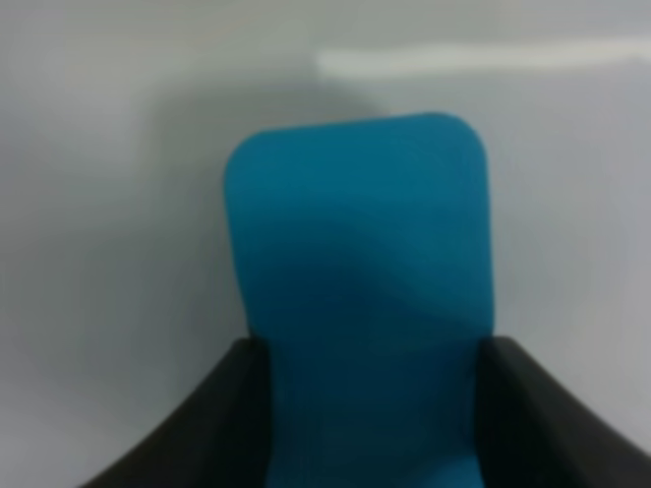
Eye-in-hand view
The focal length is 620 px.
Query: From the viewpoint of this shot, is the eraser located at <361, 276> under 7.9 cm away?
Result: no
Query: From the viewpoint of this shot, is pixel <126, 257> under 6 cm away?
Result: no
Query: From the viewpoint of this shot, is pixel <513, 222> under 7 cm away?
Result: no
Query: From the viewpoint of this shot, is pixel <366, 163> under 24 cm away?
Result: yes
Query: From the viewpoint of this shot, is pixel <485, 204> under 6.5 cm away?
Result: no
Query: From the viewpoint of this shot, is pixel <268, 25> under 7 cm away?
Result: no
